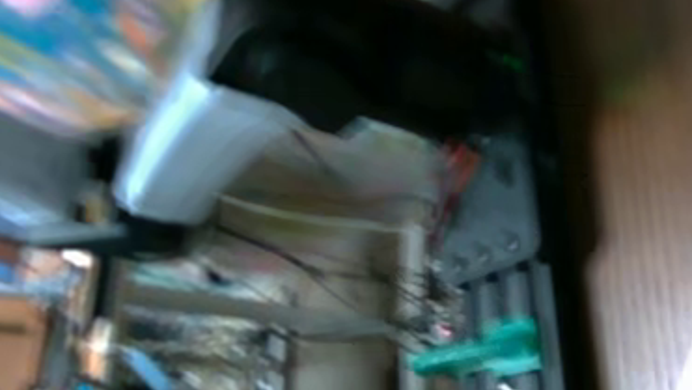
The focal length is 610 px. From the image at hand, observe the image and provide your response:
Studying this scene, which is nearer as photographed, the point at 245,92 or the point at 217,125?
the point at 245,92

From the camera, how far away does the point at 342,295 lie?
5.749ft

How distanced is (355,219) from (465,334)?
1.436 meters

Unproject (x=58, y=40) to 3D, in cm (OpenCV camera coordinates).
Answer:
(-49.6, -26.6, 108.7)

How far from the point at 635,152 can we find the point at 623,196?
0.019 meters

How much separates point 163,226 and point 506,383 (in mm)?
249

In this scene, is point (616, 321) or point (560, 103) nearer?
point (616, 321)

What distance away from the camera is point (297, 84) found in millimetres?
250

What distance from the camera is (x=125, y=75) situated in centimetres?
117.0

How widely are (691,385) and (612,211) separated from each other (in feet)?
0.253

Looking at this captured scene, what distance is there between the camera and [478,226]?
296 millimetres

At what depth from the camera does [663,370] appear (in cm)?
21.5

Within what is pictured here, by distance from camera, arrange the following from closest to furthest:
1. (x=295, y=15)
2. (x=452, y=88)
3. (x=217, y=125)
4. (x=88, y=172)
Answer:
(x=295, y=15) < (x=452, y=88) < (x=217, y=125) < (x=88, y=172)

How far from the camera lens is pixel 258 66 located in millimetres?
244

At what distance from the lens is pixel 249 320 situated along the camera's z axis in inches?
56.79

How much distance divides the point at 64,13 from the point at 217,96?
0.877 metres

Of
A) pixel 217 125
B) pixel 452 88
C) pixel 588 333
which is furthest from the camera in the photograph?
pixel 217 125

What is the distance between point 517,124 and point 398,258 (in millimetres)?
1516

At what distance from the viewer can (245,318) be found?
1432mm

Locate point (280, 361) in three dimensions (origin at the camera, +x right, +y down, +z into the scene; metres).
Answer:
(-0.171, 0.440, 1.589)

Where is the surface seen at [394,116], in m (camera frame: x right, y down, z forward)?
(0.023, -0.036, 0.284)

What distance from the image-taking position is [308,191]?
5.311 feet

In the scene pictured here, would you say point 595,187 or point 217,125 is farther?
point 217,125
